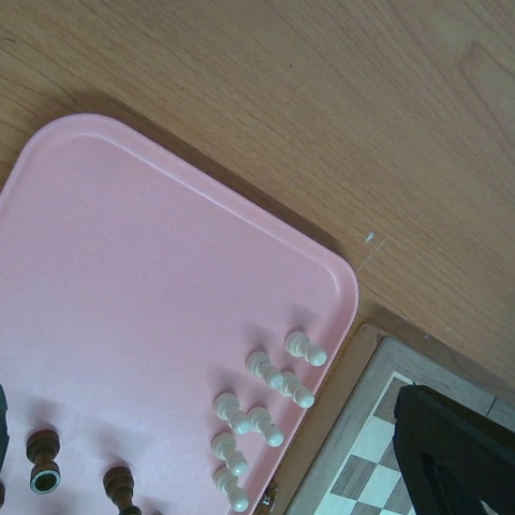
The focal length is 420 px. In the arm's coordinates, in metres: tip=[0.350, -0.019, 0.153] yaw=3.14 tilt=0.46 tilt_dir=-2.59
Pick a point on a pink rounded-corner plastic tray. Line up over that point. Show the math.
Pink rounded-corner plastic tray: at (121, 284)
Spot straight below the gripper: (99, 278)
Offset right in the picture ≈ 0.012 m
Offset up in the picture ≈ -0.004 m
Picture right, in the arm's axes = (cos(yaw), sin(yaw)) = (cos(3.14), sin(3.14)) = (-1.000, 0.002)
Picture up, in the arm's axes = (-sin(yaw), cos(yaw)) = (-0.002, -1.000)
Move = offset right · picture right + offset up · picture up = 0.012 · (-1.000, 0.002) + (-0.004) · (-0.002, -1.000) = (-0.012, 0.004) m
New position = tip + move = (0.350, -0.019) + (-0.012, 0.004) = (0.338, -0.015) m
Distance to move = √((-0.012)² + 0.004²) = 0.013 m
Already lined up (within 0.02 m)? 0.013 < 0.02, so yes
